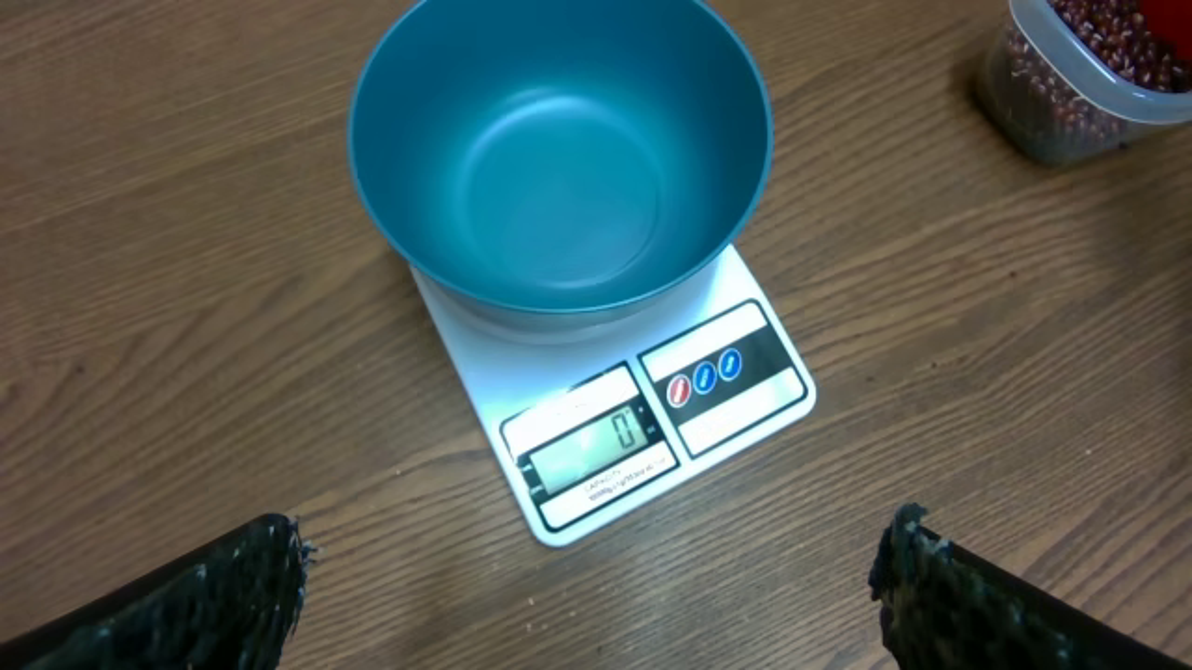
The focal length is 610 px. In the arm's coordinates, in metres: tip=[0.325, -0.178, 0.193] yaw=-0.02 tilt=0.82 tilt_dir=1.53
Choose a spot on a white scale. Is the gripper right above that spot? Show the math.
White scale: pixel (619, 408)
Where the gripper would land: (581, 558)
Error right in the picture ≈ 0.016 m
Error up in the picture ≈ 0.067 m
Picture right, in the arm's axes = (cos(yaw), sin(yaw)) = (cos(-0.02), sin(-0.02)) = (1.000, -0.020)
Picture up, in the arm's axes = (-sin(yaw), cos(yaw)) = (0.020, 1.000)
Move = error right · picture right + error up · picture up = 0.016 · (1.000, -0.020) + 0.067 · (0.020, 1.000) = (0.017, 0.067) m
Target = tip + move = (0.325, -0.178) + (0.017, 0.067) = (0.342, -0.111) m
Length of the move = √(0.017² + 0.067²) = 0.069 m
Lined up (within 0.02 m)? 0.069 ≥ 0.02, so no
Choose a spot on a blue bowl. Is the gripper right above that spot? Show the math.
Blue bowl: pixel (561, 123)
Where the gripper would land: (581, 558)
Error right in the picture ≈ -0.015 m
Error up in the picture ≈ 0.210 m
Picture right, in the arm's axes = (cos(yaw), sin(yaw)) = (cos(-0.02), sin(-0.02)) = (1.000, -0.020)
Picture up, in the arm's axes = (-sin(yaw), cos(yaw)) = (0.020, 1.000)
Move = error right · picture right + error up · picture up = -0.015 · (1.000, -0.020) + 0.210 · (0.020, 1.000) = (-0.011, 0.210) m
Target = tip + move = (0.325, -0.178) + (-0.011, 0.210) = (0.314, 0.032) m
Length of the move = √((-0.011)² + 0.210²) = 0.210 m
Lined up (within 0.02 m)? 0.210 ≥ 0.02, so no
